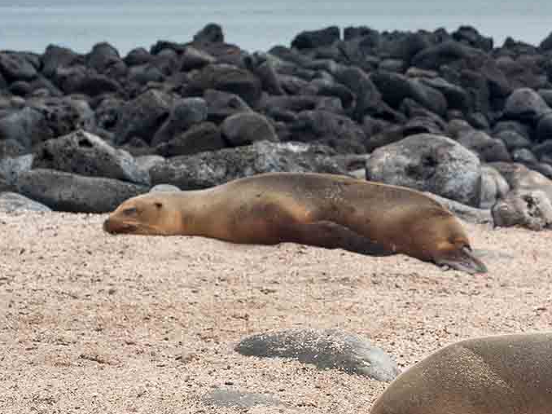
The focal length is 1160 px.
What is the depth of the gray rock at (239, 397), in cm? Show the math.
Endpoints: (201, 396), (279, 400)
True size ≈ 31.0 cm
Apparent size = sqrt((279 - 201)^2 + (400 - 396)^2) = 78 px
Depth = focal length * true size / apparent size = 1160 * 31.0 / 78 = 461.0 cm
